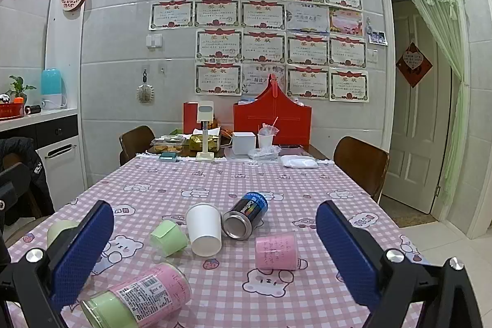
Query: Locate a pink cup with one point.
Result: (275,251)
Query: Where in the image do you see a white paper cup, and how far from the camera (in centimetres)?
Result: (203,229), 41.9 centimetres
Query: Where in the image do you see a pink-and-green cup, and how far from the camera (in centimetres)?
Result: (136,303), 22.9 centimetres
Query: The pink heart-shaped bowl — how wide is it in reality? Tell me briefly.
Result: This image doesn't seem to have a pink heart-shaped bowl in it.
